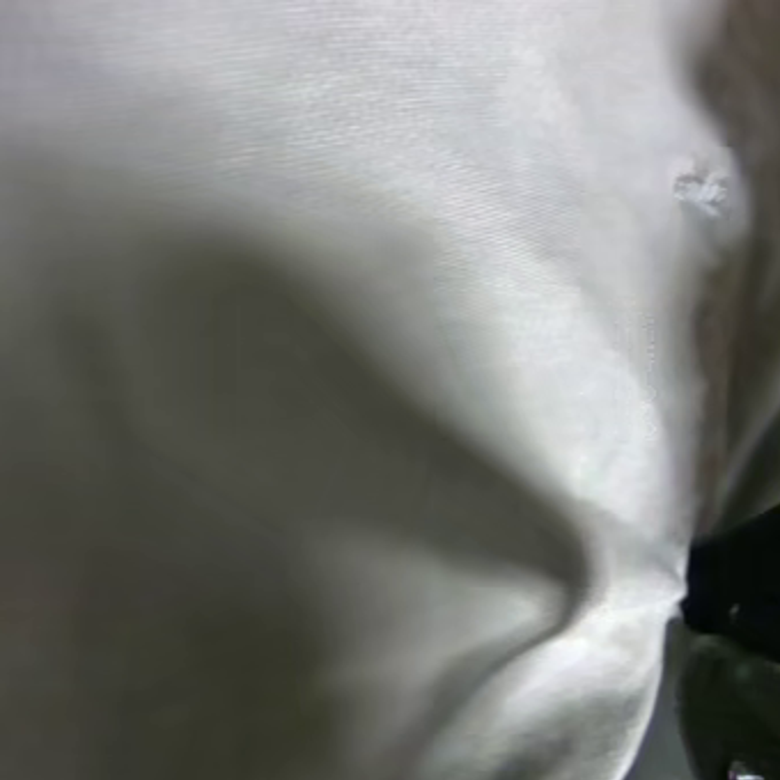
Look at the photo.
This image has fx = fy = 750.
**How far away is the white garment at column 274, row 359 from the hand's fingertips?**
Roughly 2.1 inches

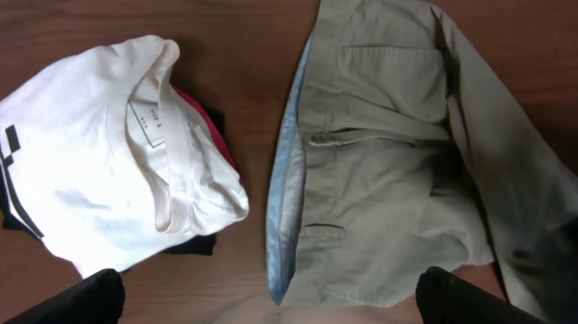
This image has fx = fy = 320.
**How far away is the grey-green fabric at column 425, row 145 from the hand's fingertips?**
Roughly 15.1 inches

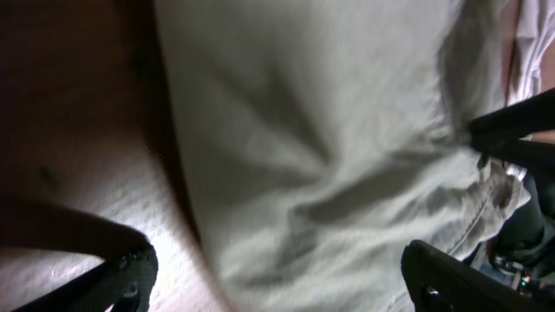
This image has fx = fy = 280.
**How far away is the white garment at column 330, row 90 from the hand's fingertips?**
Roughly 3.3 inches

